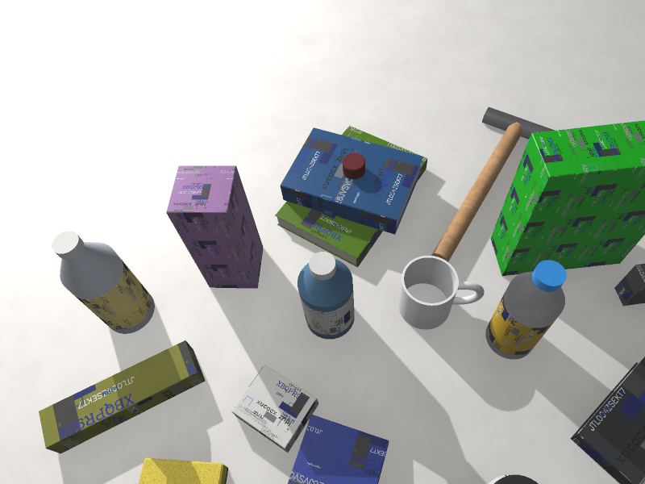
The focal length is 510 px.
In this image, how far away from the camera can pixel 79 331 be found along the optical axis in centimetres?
71.3

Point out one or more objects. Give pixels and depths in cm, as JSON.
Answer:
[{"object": "bottle", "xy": [526, 310], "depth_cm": 54.3}, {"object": "cylinder", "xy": [353, 165], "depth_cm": 72.5}, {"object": "box", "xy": [217, 225], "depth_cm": 59.1}]

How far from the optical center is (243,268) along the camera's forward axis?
26.64 inches

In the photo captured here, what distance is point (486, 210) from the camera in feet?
2.524

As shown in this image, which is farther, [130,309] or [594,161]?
[130,309]

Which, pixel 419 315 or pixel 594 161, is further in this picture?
pixel 419 315

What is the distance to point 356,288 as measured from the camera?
71.6cm

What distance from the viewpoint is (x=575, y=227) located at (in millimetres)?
613

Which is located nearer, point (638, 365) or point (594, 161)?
point (594, 161)

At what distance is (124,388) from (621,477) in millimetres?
579

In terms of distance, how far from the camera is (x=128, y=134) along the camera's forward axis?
2.986 ft

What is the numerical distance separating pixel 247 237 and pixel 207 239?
0.203ft

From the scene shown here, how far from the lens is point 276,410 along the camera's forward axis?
60.8cm

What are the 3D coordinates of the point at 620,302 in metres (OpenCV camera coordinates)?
(0.396, 0.080, 0.677)

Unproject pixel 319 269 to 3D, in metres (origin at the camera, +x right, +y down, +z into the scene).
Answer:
(-0.003, 0.030, 0.568)

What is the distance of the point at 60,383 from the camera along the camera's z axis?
2.213 ft

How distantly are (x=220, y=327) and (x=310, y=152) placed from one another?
0.289m

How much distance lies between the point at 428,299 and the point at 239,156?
0.398m
